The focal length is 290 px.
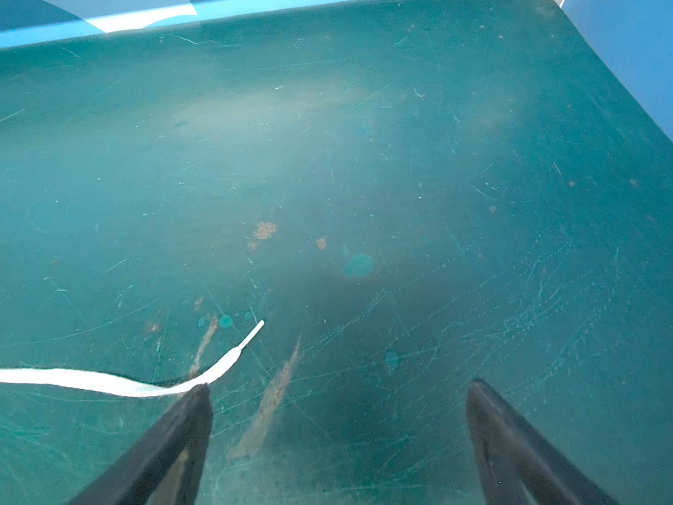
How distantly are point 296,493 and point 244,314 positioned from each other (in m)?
0.086

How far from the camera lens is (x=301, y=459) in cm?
14.7

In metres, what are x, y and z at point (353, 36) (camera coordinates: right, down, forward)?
(0.018, -0.208, 0.285)

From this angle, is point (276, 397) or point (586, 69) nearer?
point (276, 397)

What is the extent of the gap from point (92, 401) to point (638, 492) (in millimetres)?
264

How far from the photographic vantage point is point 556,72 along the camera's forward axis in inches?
9.66

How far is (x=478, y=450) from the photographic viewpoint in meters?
0.094

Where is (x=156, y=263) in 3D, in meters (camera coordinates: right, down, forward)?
(-0.120, 0.006, 0.195)

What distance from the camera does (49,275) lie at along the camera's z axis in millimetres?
196

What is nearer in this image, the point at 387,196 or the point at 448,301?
the point at 448,301

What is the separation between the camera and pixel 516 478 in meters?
0.082

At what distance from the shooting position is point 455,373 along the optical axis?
0.519 feet

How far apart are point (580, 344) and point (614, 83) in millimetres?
219

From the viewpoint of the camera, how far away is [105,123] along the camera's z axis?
0.255 metres

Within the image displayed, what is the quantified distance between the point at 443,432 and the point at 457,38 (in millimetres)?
311

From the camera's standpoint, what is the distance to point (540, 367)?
15.7cm

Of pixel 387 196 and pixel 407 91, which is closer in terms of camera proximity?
pixel 387 196

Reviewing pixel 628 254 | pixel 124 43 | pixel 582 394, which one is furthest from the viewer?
pixel 124 43

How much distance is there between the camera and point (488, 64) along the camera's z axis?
25.5 cm

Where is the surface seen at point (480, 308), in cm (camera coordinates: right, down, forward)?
(8.2, 2.9, 17.1)

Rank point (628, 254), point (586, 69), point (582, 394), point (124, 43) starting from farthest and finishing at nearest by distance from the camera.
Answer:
point (124, 43), point (586, 69), point (628, 254), point (582, 394)

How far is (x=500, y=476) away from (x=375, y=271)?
0.111 metres

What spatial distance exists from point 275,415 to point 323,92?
234 millimetres
